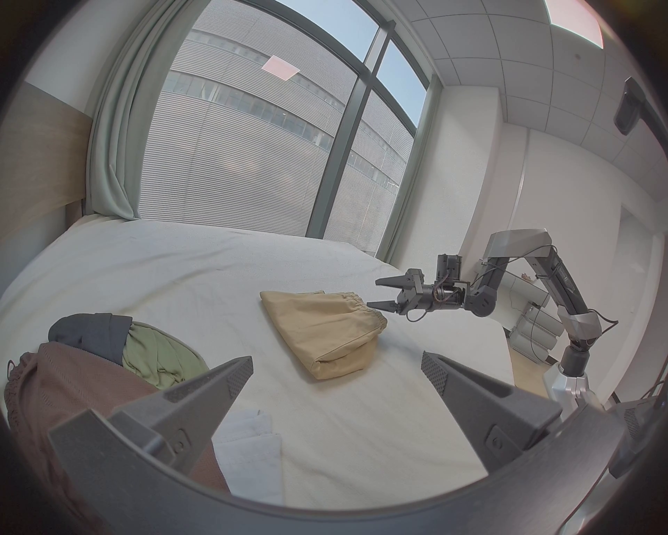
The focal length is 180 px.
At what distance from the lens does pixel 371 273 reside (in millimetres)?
997

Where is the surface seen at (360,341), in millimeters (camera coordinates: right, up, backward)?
(54, -147, -346)

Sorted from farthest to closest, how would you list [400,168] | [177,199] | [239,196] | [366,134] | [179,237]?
[400,168]
[366,134]
[239,196]
[177,199]
[179,237]

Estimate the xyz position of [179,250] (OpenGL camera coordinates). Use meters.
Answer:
(-0.525, 0.058, -0.496)

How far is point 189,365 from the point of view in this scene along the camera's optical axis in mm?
186

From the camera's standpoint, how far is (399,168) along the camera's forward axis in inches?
74.79

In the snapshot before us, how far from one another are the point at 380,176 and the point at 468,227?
109.6 cm

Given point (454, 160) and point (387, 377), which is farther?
point (454, 160)

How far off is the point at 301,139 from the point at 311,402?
59.47 inches

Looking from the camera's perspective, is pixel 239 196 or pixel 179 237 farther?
pixel 239 196

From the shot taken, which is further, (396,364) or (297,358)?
(396,364)

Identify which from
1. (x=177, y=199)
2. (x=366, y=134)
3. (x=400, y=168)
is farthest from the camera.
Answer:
(x=400, y=168)

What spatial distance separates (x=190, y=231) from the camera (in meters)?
0.708

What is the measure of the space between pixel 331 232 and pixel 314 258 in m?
0.770

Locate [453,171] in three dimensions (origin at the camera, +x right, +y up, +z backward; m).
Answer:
(1.355, 1.095, -1.672)

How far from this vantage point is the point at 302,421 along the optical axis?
19.9 cm

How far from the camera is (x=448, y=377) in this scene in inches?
2.40

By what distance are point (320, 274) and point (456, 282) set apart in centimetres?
50.5

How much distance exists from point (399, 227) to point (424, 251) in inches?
15.90

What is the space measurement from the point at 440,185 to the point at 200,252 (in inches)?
89.42

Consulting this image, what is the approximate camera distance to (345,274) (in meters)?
0.837

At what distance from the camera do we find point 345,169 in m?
1.451

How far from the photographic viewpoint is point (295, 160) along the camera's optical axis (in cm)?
122.3
